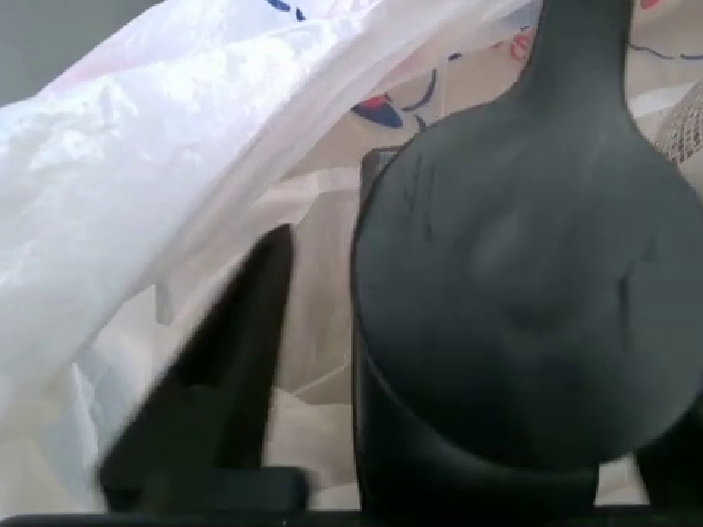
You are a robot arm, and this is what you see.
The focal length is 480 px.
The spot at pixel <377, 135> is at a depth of 185 millimetres.
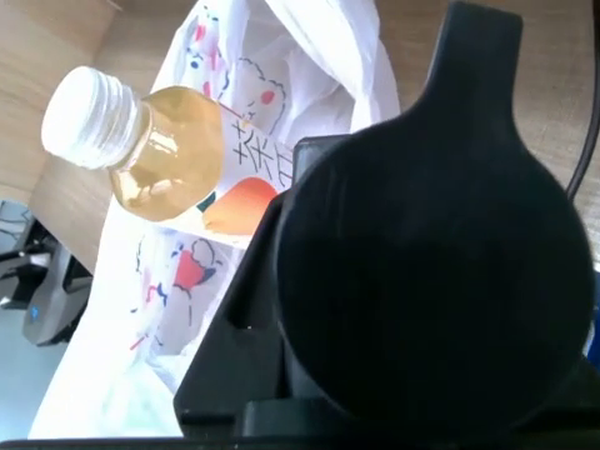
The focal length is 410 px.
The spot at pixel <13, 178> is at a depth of 598 millimetres.
